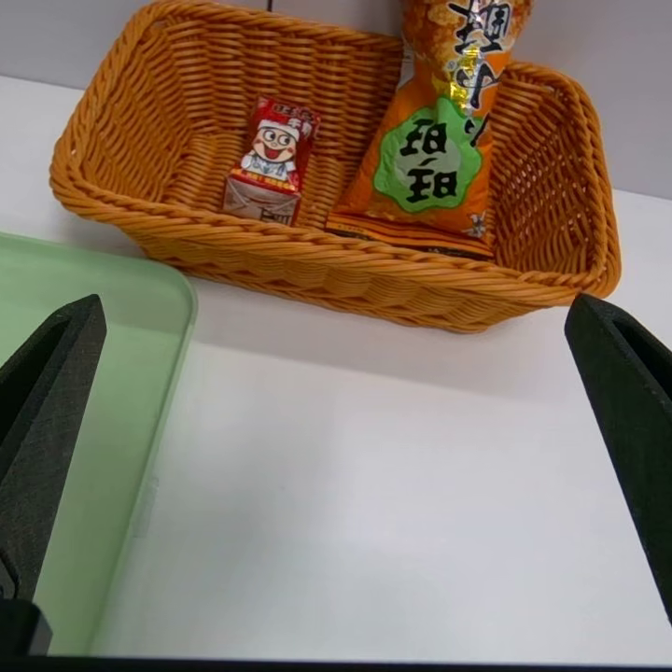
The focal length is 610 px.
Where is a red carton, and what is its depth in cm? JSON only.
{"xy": [272, 159], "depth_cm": 36.6}
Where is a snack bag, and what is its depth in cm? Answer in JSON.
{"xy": [436, 159], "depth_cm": 34.8}
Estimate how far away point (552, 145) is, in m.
0.386
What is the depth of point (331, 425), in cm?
33.7
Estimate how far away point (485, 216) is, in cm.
38.8
